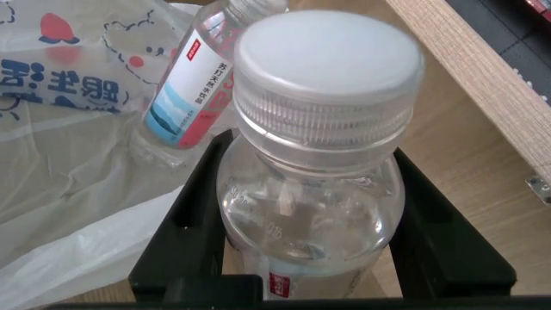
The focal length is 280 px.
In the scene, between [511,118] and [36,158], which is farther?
[36,158]

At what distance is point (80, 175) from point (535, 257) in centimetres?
44.3

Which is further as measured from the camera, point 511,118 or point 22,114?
point 22,114

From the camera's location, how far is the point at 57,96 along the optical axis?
0.26m

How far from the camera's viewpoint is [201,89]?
0.21 meters

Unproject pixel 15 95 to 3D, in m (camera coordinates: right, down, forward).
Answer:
(-0.225, -0.051, 0.242)

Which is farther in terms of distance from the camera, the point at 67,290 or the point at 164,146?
the point at 164,146

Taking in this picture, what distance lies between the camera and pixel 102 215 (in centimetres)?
24.4

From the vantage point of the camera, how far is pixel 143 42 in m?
0.29

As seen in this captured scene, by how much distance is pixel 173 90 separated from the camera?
0.728ft

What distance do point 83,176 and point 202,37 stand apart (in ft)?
0.56

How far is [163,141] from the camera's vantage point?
25.8 cm

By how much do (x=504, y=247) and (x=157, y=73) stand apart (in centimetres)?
42.1

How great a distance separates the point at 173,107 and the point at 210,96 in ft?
0.12

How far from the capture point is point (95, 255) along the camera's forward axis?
0.17m

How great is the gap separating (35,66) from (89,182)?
0.11m

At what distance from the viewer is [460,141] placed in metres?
0.30

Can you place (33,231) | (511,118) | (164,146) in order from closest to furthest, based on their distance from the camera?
(511,118) < (33,231) < (164,146)

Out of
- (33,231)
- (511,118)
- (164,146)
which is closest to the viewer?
(511,118)

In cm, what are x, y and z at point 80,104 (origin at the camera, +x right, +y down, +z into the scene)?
(-19.1, -4.8, 27.4)

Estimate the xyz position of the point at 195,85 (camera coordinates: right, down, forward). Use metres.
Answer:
(-0.059, -0.051, 0.211)

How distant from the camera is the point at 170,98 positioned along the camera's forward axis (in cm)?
22.6
